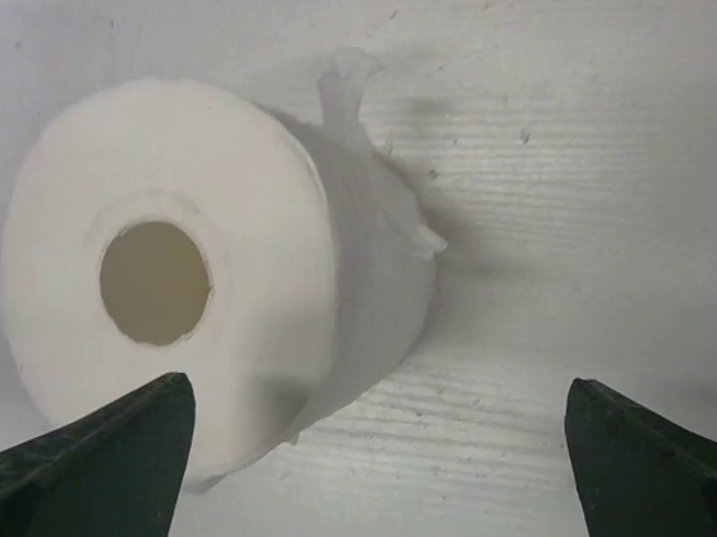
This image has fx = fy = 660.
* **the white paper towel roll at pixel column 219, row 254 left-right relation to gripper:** Left
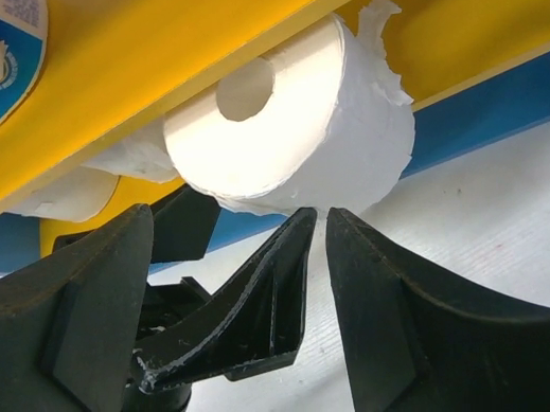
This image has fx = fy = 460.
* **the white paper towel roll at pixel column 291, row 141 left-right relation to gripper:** Right
